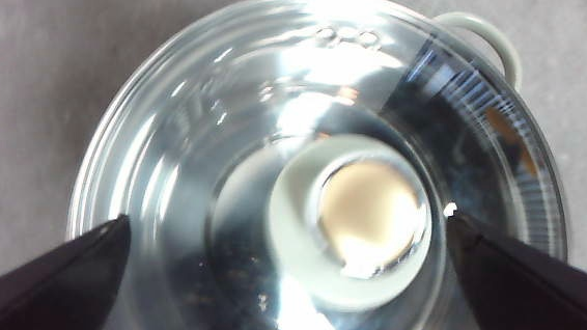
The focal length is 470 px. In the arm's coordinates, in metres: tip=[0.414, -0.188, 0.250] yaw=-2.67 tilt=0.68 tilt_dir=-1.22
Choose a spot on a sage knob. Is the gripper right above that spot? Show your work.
Sage knob: at (353, 216)
Where the gripper would land: (274, 247)
Offset right in the picture ≈ 0.027 m
Offset up in the picture ≈ 0.010 m
Picture right, in the arm's axes = (cos(yaw), sin(yaw)) = (cos(-2.67), sin(-2.67)) = (-0.891, -0.454)
Picture up, in the arm's axes = (-sin(yaw), cos(yaw)) = (0.454, -0.891)
Move = offset right · picture right + offset up · picture up = 0.027 · (-0.891, -0.454) + 0.010 · (0.454, -0.891) = (-0.020, -0.021) m
Target = tip + move = (0.414, -0.188) + (-0.020, -0.021) = (0.394, -0.209) m
Distance to move = √((-0.020)² + (-0.021)²) = 0.029 m
Lined up (within 0.02 m)? 0.029 ≥ 0.02, so no
